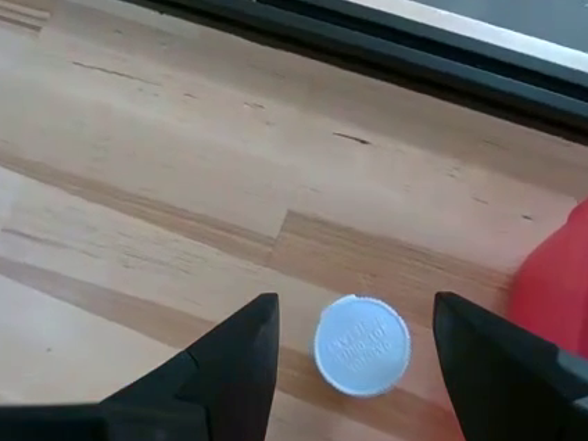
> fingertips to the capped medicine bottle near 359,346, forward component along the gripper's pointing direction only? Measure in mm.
6 mm forward.
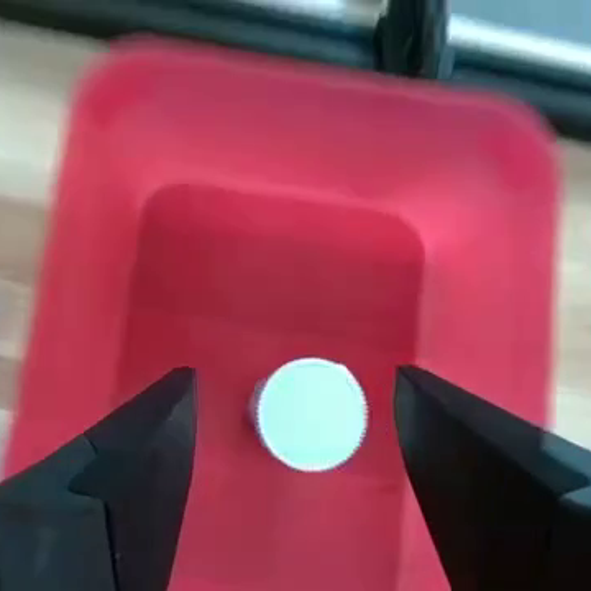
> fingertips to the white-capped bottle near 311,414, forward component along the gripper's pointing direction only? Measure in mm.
13 mm forward.
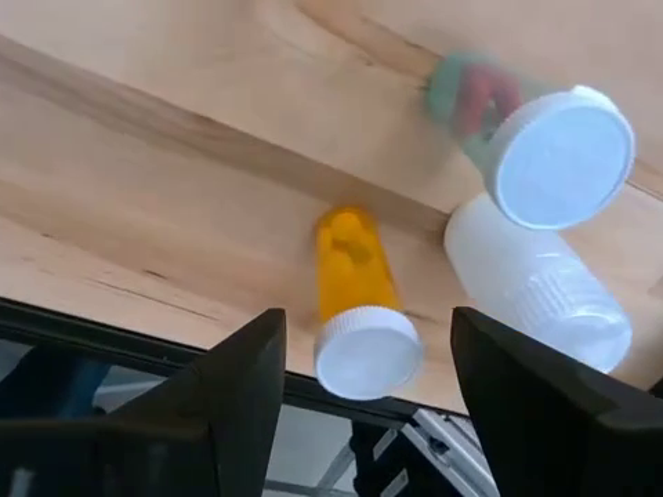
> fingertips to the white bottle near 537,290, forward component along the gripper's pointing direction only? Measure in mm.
11 mm forward.
